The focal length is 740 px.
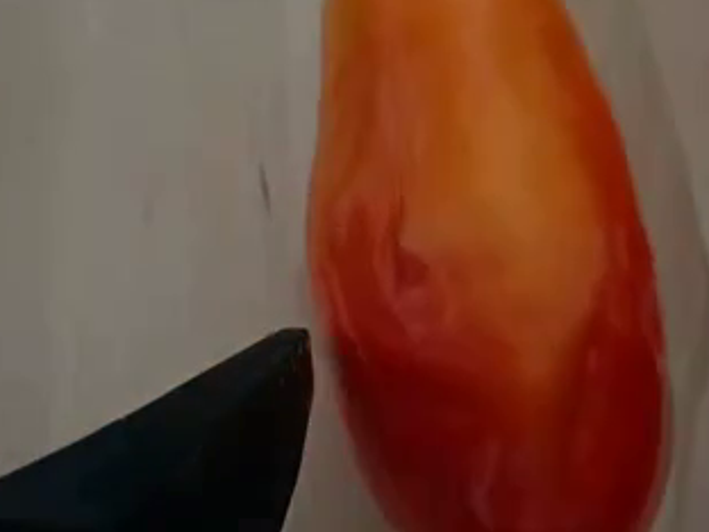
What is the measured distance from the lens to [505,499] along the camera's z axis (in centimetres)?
9.9

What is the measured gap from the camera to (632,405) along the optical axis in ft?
0.33

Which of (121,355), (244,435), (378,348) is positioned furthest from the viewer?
(121,355)

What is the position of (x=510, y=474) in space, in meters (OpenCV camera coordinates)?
(0.021, 0.028, 0.099)

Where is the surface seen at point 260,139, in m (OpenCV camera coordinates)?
(-0.020, -0.028, 0.167)

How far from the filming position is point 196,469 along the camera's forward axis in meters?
0.07

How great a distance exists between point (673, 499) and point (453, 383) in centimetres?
7.5

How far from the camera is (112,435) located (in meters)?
0.08

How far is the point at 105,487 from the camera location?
0.07m

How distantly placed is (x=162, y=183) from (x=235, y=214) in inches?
0.67

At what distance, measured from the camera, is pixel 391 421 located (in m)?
0.10

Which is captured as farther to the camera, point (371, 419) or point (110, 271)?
point (110, 271)

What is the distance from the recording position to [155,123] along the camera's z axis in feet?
0.55

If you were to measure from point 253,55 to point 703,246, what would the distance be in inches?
4.45

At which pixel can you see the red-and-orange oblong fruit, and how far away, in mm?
[480,283], 99 mm

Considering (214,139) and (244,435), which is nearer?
(244,435)

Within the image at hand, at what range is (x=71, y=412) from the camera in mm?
150

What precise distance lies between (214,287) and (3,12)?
8.2cm
